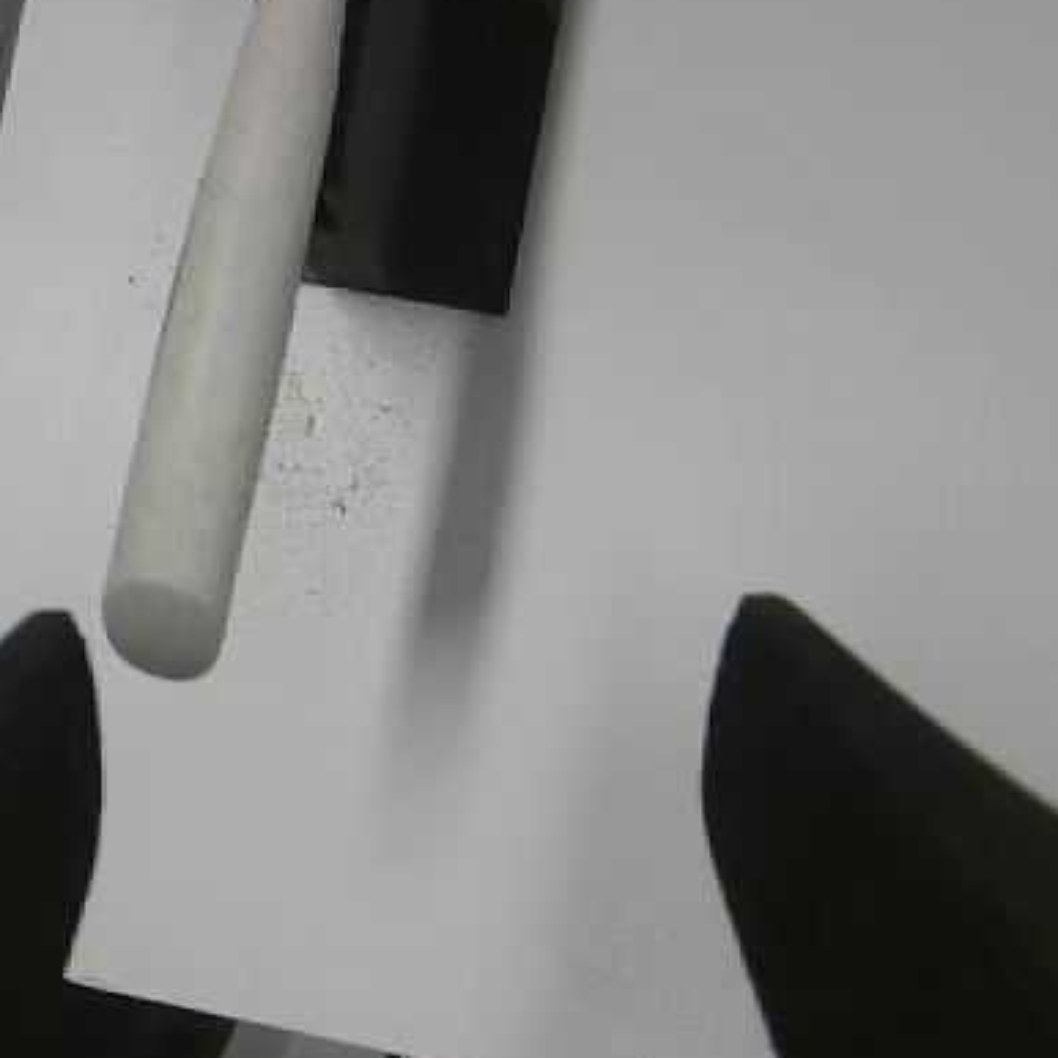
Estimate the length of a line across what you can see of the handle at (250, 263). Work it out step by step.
Actual size ≈ 1.8 cm
Endpoints: (185, 249), (301, 274)
Size in the image = √((301 − 185)² + (274 − 249)²) = 119 px
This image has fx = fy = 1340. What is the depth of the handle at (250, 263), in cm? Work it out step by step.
Distance from the camera = focal length × actual size / size in the image = 1340 × 1.8 / 119 = 20.3 cm
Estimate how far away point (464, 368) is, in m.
0.348
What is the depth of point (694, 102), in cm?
34.9
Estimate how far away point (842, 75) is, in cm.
34.7
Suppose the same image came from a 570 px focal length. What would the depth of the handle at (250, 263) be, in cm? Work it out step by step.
Distance from the camera = focal length × actual size / size in the image = 570 × 1.8 / 119 = 8.6 cm
